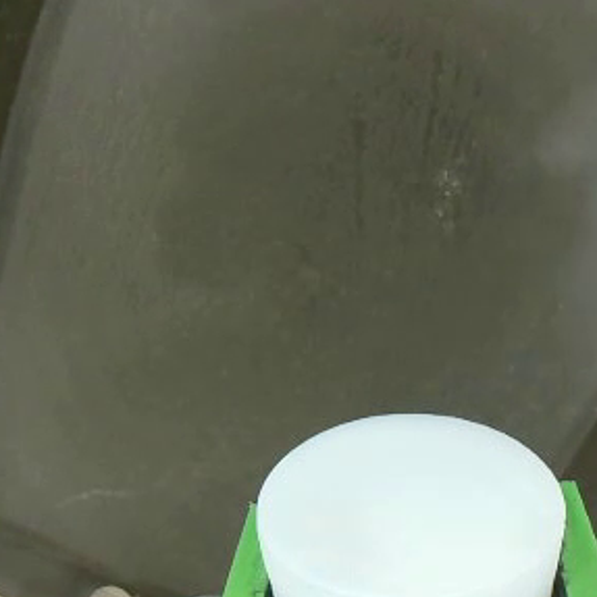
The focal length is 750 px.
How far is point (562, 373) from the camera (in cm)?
28.5
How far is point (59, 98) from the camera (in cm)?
23.4
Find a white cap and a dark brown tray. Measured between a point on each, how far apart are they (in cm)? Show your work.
White cap: pixel (408, 527), depth ≈ 11.8 cm
Dark brown tray: pixel (319, 140), depth ≈ 24.5 cm
Gap in the image plane ≈ 10.6 cm
Depth gap = 24.5 − 11.8 = 12.7 cm
Straight-line distance = √(gap in the image plane² + depth gap²) = √(10.6² + 12.7²) = 16.5 cm
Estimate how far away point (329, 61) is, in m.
0.233
